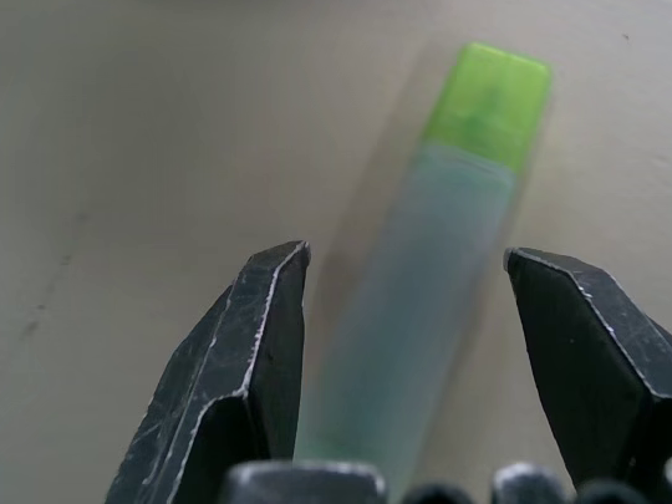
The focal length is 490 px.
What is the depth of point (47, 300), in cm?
11.4
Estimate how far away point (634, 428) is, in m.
0.060
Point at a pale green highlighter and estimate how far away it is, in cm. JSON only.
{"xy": [367, 411], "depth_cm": 9.6}
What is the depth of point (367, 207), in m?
0.123
